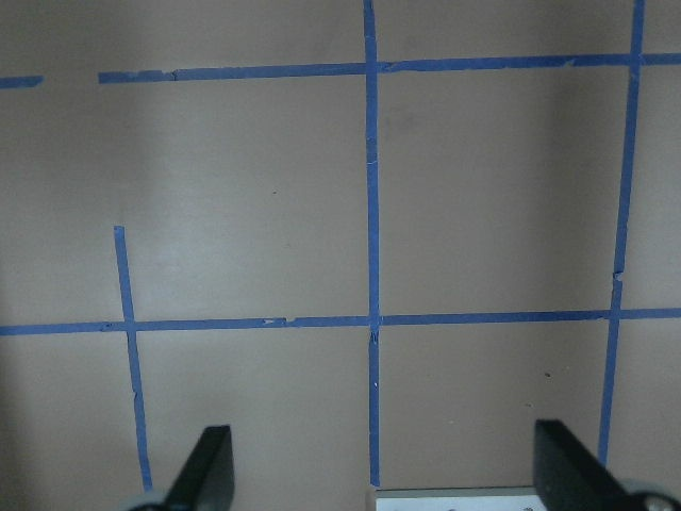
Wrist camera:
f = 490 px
Along the camera's viewing axis, the spot at pixel (64,215) is 48 centimeters out.
Relative to the camera, the spot at pixel (651,46) sits at a depth of 44 centimeters.
The range from the camera to the spot at pixel (255,476) is 54 centimeters.
From where the picture was taken, the spot at pixel (197,427) is about 53 centimeters away.
